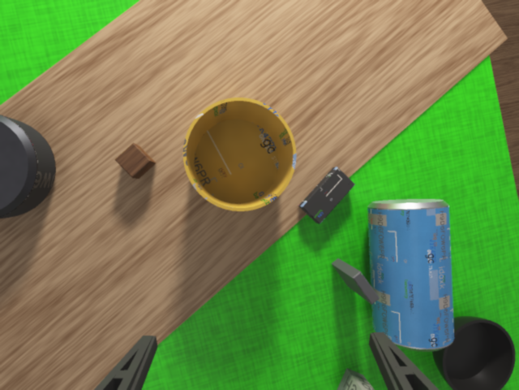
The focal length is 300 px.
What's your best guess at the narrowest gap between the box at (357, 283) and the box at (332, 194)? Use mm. 42
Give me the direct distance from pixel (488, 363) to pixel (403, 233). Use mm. 205
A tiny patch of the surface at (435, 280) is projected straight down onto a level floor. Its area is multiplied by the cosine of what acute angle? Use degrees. 3
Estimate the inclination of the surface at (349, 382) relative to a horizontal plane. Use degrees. 90
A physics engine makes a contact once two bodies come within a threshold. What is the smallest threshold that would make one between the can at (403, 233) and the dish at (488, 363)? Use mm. 22
